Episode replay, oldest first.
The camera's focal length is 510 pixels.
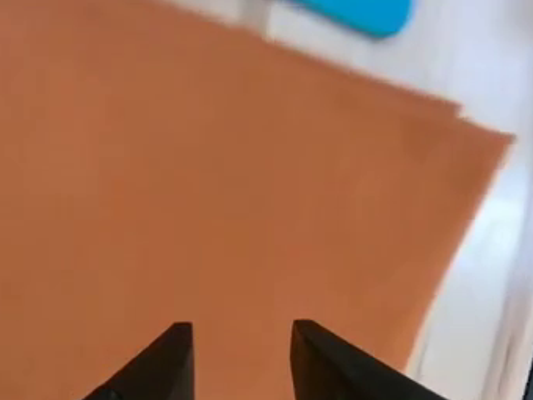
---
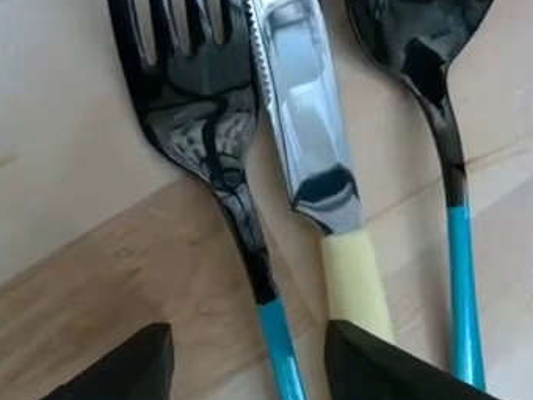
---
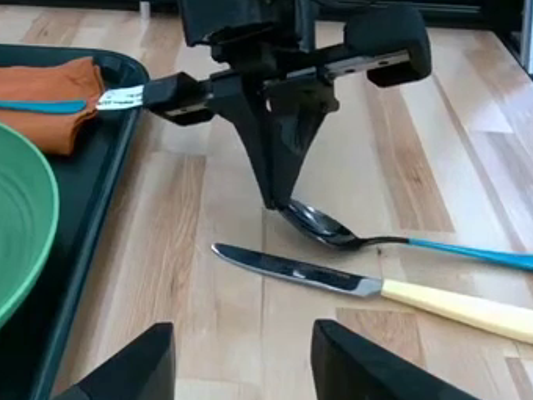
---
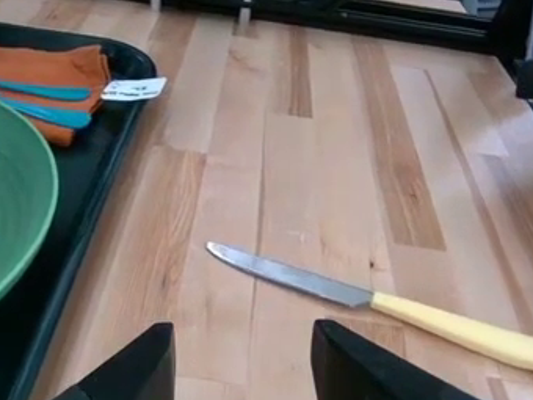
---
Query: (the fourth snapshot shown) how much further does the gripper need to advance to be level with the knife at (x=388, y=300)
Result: Approx. 18.2cm.
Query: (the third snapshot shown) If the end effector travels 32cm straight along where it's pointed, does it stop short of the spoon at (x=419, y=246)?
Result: No.
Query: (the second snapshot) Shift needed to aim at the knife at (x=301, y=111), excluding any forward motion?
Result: Move 0.9cm to the right and 4.8cm up to align with the knife at (x=301, y=111).
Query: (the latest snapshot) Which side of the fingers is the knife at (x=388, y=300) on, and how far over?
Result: 10.1cm to the right, more or less.
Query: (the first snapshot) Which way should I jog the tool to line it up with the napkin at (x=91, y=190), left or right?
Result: For the napkin at (x=91, y=190), it's left.
